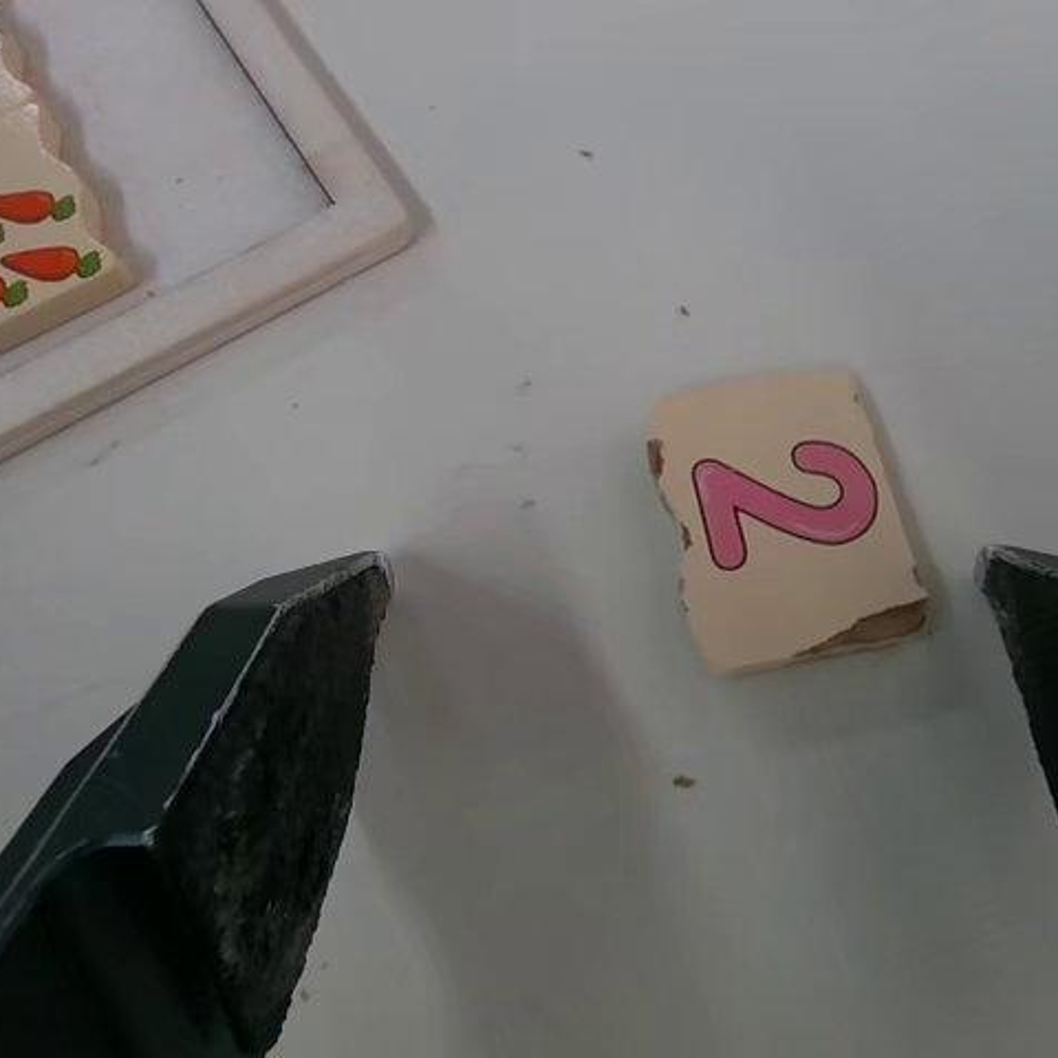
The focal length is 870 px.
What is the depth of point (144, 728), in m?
0.062
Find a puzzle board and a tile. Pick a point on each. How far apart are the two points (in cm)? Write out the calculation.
Puzzle board: pixel (241, 192), depth ≈ 12.5 cm
Tile: pixel (765, 463), depth ≈ 10.4 cm
Offset in the image plane ≈ 8.3 cm
Depth offset = 12.5 - 10.4 = 2.1 cm
Straight-line distance = √(offset in the image plane² + depth offset²) = √(8.3² + 2.1²) = 8.6 cm
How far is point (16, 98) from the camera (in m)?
0.128
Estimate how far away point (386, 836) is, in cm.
9.3
